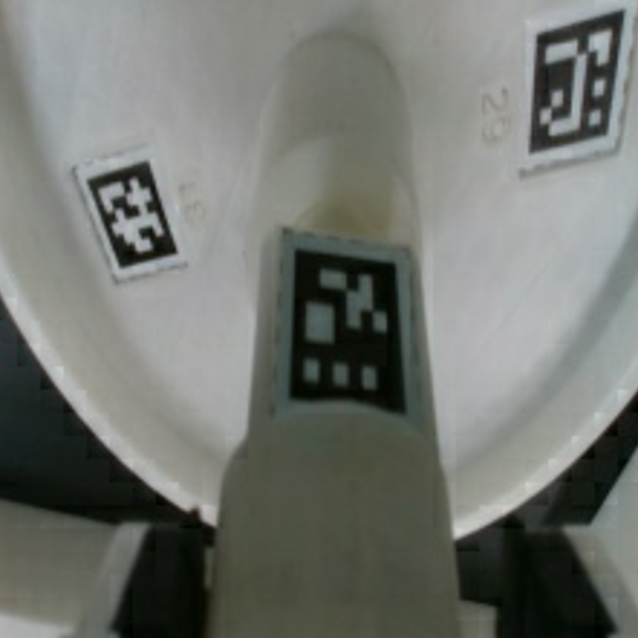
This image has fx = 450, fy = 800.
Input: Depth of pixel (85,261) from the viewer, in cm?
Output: 14.6cm
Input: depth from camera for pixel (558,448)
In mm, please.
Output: 155mm
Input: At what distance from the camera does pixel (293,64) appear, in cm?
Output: 11.5cm
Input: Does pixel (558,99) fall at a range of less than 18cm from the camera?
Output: yes
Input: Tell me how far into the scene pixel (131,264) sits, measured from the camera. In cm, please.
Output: 14.9cm
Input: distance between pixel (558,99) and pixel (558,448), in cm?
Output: 6.9cm
